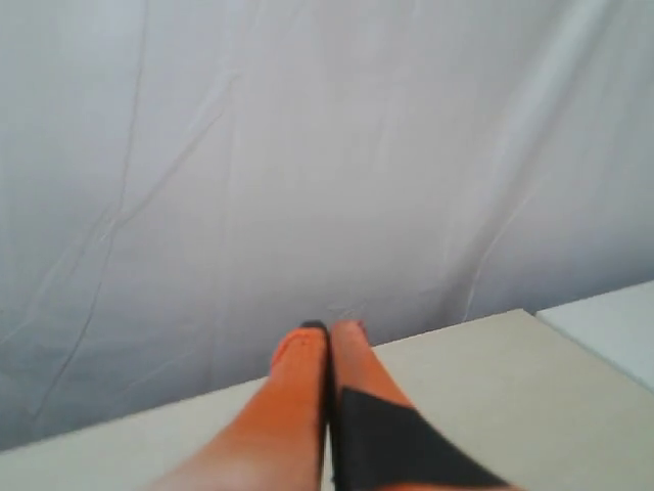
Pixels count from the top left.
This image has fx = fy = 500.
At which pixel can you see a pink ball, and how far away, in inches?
pink ball not found
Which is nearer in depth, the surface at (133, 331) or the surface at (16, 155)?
the surface at (16, 155)
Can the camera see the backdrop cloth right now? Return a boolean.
true
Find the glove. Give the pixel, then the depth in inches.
not in view
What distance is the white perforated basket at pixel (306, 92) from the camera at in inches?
not found
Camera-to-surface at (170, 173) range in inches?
25.3 inches
